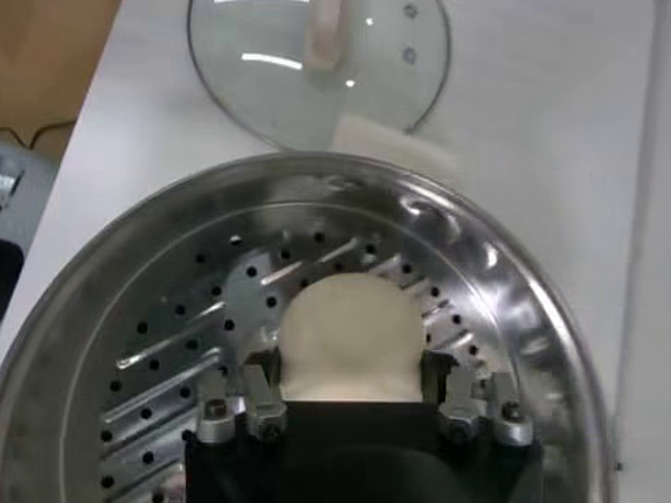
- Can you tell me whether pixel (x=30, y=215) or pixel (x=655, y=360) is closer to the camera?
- pixel (x=655, y=360)
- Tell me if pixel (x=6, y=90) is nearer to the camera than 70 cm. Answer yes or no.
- no
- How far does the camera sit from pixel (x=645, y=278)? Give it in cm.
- approximately 46.7 cm
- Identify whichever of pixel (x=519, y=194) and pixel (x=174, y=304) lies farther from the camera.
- pixel (x=519, y=194)
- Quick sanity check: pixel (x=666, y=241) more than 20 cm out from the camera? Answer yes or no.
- yes
